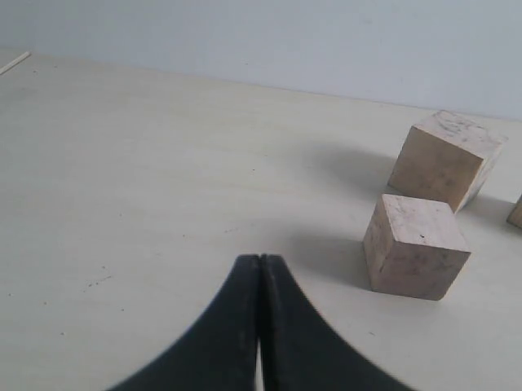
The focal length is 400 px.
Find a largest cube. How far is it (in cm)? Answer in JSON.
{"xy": [447, 159], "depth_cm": 40.6}
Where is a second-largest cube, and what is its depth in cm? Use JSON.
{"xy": [414, 246], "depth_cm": 30.0}
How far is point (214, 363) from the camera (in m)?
0.065
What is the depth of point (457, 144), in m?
0.399
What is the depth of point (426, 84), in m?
0.647
